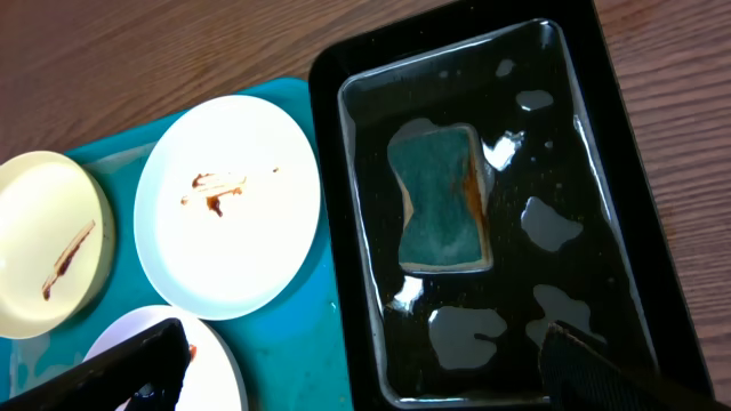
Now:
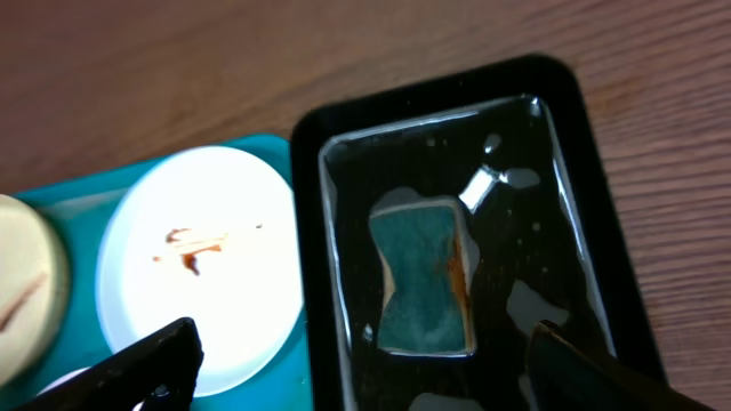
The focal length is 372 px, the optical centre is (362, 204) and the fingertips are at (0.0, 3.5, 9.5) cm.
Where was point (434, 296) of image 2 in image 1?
[451, 213]
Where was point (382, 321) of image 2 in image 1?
[402, 240]
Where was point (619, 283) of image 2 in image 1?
[634, 196]
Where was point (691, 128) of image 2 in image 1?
[711, 37]
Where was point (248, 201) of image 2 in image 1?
[267, 145]
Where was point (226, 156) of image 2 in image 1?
[243, 105]
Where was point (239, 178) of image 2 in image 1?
[255, 124]
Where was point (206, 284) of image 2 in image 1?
[230, 224]
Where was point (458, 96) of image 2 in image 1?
[472, 25]
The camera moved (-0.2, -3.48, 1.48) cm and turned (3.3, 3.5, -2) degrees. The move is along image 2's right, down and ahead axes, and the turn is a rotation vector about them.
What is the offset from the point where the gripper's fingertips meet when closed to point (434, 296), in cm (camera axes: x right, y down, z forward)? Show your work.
Same point in image 1: (451, 213)
Lens distortion: small
Without the rotation = (451, 213) rotated by (-3.3, -3.5, 2) degrees = (427, 237)
Shift in y = 237 - 296 = -59 px
Pixels from centre = 237 - 204 = 33 px
Depth = (focal length × move down - pixels from centre × move ahead) / shift = (372 × (-3.48) - 33 × 1.48) / (-59) = (-1294.56 - 48.84) / (-59) = -1343.4 / (-59) = 22.8 cm
Right of the camera = (x - centre x) × depth / focal length = (434 - 362) × 22.8 / 372 = 4.4 cm
Down from the camera = (y - centre y) × depth / focal length = (296 - 204) × 22.8 / 372 = 5.6 cm
Offset = (right, down, depth) - fingertips = (4.4, 5.6, 22.8) - (0.0, 3.5, 9.5) = (4.4, 2.1, 13.3) cm
Would closing now pinch that exact spot? no
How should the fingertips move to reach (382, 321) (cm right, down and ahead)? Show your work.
Same point in image 1: (402, 240)
Lens distortion: small
Without the rotation = (402, 240) rotated by (-3.3, -3.5, 2) degrees = (378, 263)
Shift in y = 263 - 321 = -58 px
Pixels from centre = 263 - 204 = 59 px
Depth = (focal length × move down - pixels from centre × move ahead) / shift = (372 × (-3.48) - 59 × 1.48) / (-58) = (-1294.56 - 87.32) / (-58) = -1381.88 / (-58) = 23.8 cm
Right of the camera = (x - centre x) × depth / focal length = (382 - 362) × 23.8 / 372 = 1.3 cm
Down from the camera = (y - centre y) × depth / focal length = (321 - 204) × 23.8 / 372 = 7.5 cm
Offset = (right, down, depth) - fingertips = (1.3, 7.5, 23.8) - (0.0, 3.5, 9.5) = (1.3, 4.0, 14.3) cm
Would closing now pinch that exact spot? no
